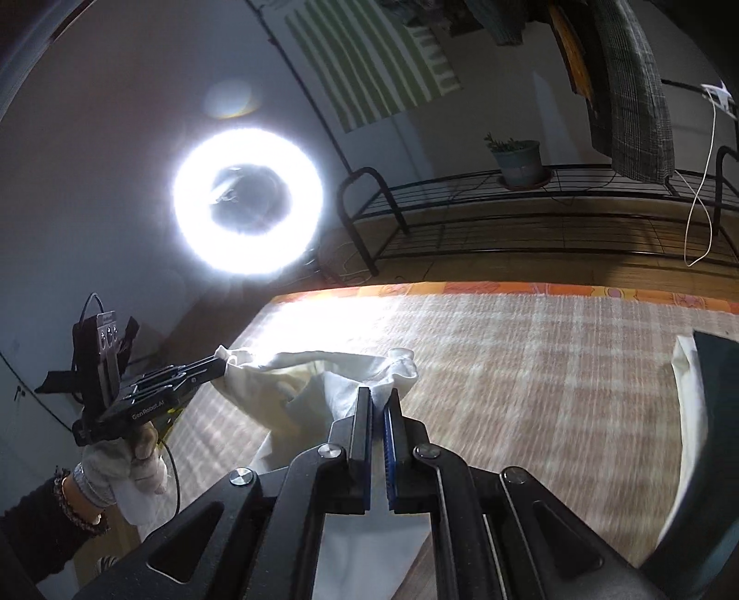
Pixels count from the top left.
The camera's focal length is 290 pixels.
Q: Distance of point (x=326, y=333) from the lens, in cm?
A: 39.7 cm.
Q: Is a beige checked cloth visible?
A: Yes.
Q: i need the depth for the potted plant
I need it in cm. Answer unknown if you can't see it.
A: 60.0 cm.
